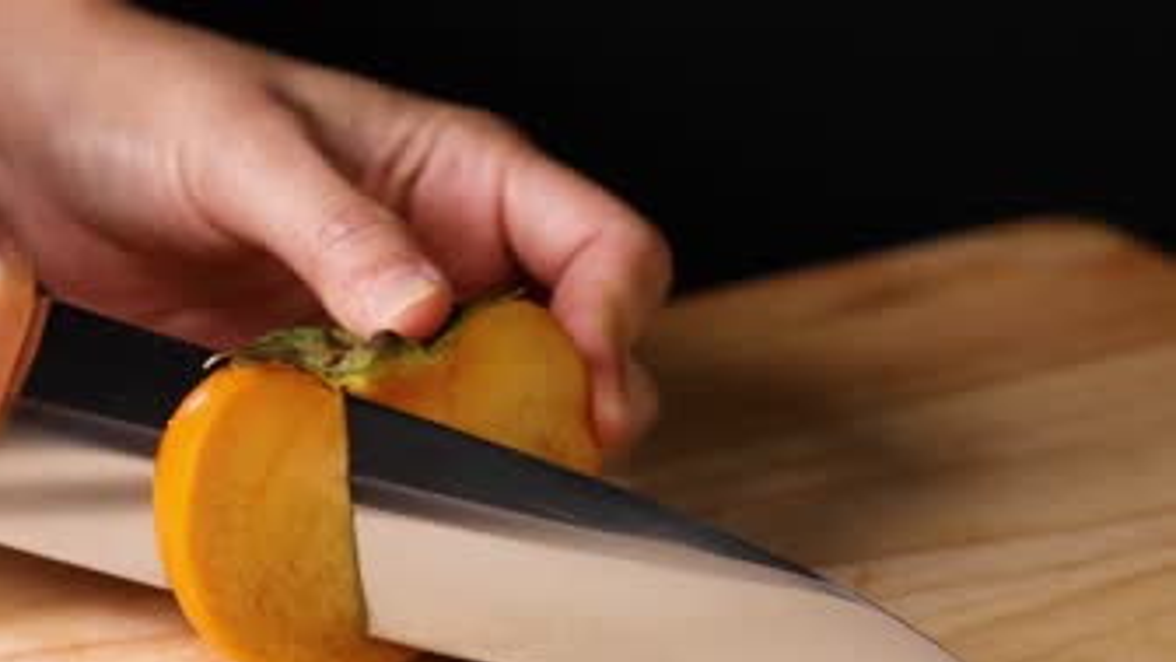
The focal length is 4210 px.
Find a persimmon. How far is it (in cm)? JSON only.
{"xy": [299, 481], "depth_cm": 70.5}
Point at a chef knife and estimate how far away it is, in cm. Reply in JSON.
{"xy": [439, 548], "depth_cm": 70.8}
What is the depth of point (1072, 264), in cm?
89.1
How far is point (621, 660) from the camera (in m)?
0.699
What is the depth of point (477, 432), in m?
0.732
